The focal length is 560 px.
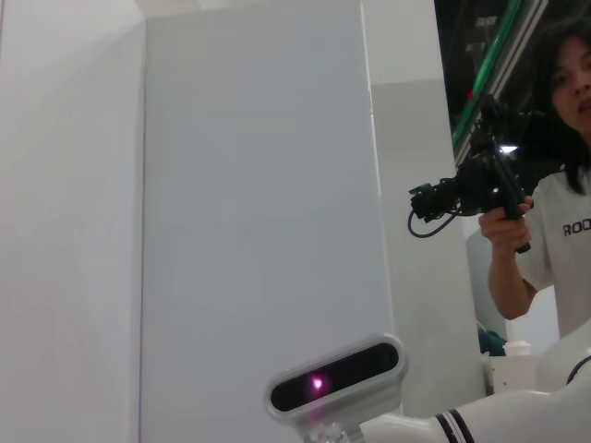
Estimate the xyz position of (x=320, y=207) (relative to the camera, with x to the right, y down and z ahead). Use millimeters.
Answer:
(49, -26, 857)

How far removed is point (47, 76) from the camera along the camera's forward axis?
2.147 feet

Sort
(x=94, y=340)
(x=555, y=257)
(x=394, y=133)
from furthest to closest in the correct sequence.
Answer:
(x=394, y=133), (x=555, y=257), (x=94, y=340)

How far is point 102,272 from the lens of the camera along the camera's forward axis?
73.9cm

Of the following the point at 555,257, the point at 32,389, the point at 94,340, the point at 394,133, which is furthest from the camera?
the point at 394,133

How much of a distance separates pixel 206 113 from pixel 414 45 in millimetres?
1331

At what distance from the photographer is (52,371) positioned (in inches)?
23.66

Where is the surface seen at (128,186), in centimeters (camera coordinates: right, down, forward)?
(-24.2, -5.6, 85.2)

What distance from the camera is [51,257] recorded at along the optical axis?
621mm

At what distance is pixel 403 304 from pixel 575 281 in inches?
30.17

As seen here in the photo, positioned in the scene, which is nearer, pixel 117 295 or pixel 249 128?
pixel 117 295

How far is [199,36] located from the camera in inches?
38.04

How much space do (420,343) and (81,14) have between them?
1.399 m

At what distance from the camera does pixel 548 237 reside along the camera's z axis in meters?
1.151

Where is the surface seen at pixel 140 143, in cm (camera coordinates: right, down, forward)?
(-24.1, -13.2, 91.8)

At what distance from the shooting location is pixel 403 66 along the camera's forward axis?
201.5 cm

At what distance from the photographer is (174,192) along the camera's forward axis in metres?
0.894

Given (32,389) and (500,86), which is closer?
(32,389)

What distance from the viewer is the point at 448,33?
486.6 cm

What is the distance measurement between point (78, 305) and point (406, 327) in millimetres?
1315

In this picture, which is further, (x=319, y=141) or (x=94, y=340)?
(x=319, y=141)

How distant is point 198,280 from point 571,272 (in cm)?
72.9

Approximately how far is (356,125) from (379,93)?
117.8cm
